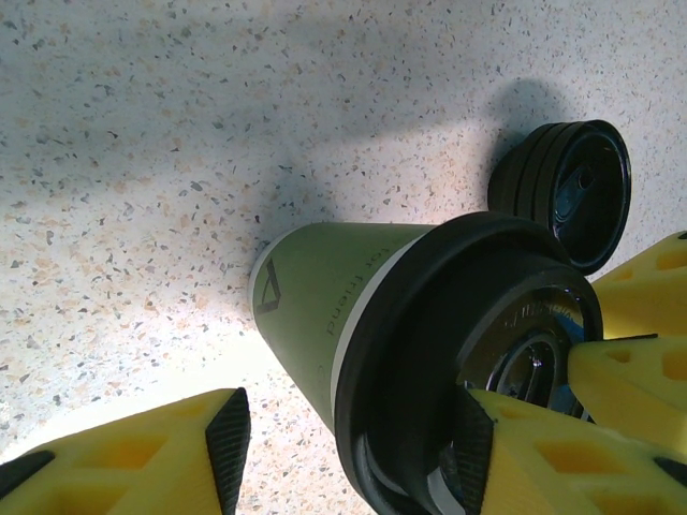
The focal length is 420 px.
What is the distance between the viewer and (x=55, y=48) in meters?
0.138

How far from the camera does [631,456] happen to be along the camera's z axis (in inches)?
2.42

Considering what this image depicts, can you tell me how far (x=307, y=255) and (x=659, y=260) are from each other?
11.2 cm

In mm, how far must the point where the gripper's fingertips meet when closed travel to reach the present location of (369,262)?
39

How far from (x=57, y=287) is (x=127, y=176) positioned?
47 mm

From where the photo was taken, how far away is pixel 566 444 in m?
0.068

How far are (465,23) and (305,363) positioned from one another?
0.682ft

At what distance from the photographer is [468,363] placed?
9.2 cm

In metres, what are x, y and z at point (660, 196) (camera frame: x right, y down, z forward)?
(0.295, -0.056, 0.384)

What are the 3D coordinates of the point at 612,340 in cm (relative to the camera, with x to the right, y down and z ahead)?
(7.1, 2.2, 10.9)

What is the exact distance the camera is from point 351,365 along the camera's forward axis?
0.309 ft

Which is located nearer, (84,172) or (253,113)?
(84,172)

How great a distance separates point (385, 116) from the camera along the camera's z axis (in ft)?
0.694

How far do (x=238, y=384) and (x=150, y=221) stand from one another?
8.5 cm

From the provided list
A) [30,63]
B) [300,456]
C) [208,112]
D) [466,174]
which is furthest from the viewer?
[466,174]

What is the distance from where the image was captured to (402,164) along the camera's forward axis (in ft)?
0.729

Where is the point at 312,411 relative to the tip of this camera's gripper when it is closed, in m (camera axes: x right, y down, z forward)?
(-0.017, 0.047, 0.127)

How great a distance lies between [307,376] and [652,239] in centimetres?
41.0

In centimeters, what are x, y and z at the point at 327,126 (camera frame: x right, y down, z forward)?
(-0.7, -6.1, 19.6)

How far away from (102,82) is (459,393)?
155 mm

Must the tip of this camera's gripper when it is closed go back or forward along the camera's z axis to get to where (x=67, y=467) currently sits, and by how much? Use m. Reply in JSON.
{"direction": "back", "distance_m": 0.034}

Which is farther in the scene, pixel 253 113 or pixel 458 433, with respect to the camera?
pixel 253 113

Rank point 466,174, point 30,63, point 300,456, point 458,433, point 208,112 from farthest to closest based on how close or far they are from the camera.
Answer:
point 466,174 > point 300,456 > point 208,112 > point 30,63 > point 458,433

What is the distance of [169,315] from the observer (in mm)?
173

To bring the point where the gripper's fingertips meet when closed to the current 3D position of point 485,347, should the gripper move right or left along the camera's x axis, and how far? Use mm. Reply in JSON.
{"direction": "right", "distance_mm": 32}

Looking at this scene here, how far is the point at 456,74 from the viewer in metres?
0.231

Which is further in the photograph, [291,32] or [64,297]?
[291,32]
